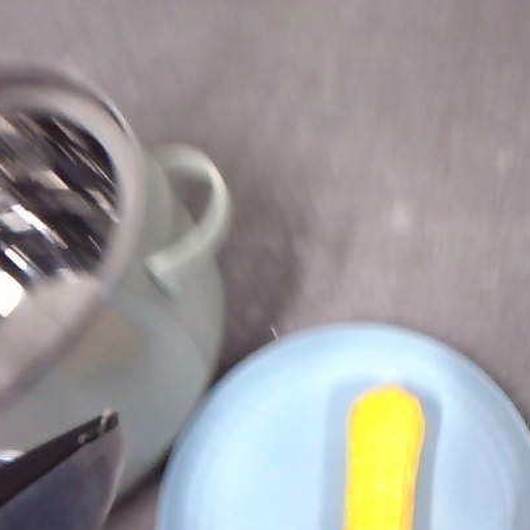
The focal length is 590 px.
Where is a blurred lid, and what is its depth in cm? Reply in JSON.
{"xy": [8, 197], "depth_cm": 37.1}
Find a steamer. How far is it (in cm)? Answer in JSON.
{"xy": [166, 342], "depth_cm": 29.8}
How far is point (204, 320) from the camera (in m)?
0.329
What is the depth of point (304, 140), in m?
0.485
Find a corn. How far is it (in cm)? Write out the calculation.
Pixel: (382, 488)
Endpoints: (345, 504), (413, 510)
Size in the image = √((413 − 345)² + (510 − 504)²) = 68 px
Actual size ≈ 3.4 cm
Distance = focal length × actual size ÷ size in the image = 590 × 3.4 ÷ 68 = 29.5 cm
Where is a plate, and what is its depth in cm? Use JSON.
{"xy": [245, 528], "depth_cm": 32.5}
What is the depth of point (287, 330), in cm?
39.2
